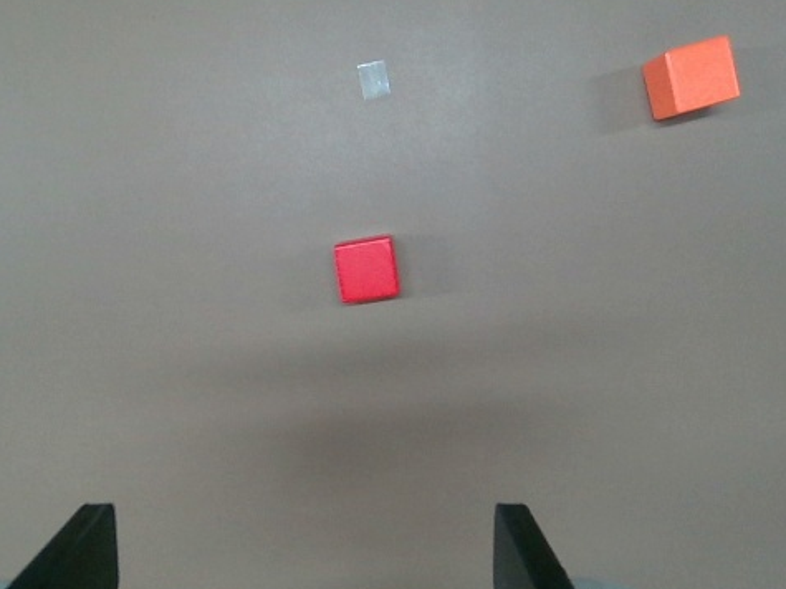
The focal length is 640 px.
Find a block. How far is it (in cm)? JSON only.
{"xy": [690, 78], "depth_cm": 50.8}
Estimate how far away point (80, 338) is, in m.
0.601
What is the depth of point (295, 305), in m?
0.583
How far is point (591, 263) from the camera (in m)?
0.560
